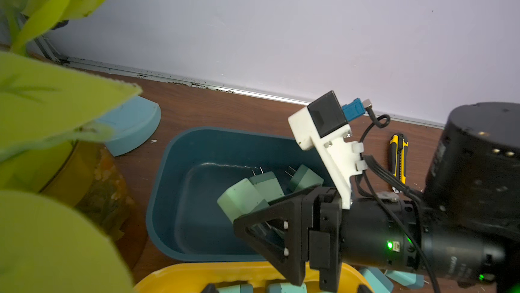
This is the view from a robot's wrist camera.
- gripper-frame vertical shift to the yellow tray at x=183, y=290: 11.8 centimeters down.
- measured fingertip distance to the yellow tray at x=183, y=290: 18.0 centimeters.
